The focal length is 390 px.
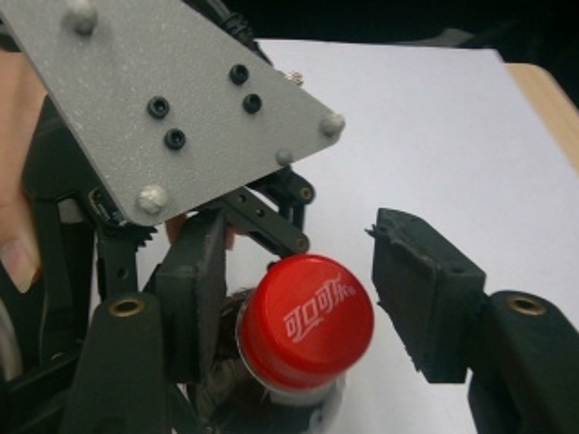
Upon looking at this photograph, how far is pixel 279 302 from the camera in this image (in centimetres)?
8.3

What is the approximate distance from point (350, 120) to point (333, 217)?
0.418 ft

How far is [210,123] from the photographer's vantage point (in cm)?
7.2

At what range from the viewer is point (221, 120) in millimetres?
73

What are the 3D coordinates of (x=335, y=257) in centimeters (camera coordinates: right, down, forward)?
(3.8, 3.4, 33.3)

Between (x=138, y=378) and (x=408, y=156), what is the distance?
1.274ft

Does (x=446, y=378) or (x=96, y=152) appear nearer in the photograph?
(x=96, y=152)

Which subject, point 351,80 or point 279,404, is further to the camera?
point 351,80

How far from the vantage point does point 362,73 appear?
0.47 m

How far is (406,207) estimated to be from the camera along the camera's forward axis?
376 millimetres

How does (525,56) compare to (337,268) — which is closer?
(337,268)

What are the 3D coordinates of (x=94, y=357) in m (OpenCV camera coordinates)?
(-0.034, 0.024, 0.066)

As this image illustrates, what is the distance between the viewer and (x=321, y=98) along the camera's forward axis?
17.02 inches

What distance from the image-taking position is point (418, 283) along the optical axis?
9.9cm

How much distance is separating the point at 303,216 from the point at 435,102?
0.36 meters

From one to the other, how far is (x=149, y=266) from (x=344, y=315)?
9.52 inches

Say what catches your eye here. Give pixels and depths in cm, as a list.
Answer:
- grey three-cornered plate (163, 100): 6.7 cm
- red cap (308, 320): 8.3 cm

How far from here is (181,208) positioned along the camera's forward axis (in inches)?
2.75
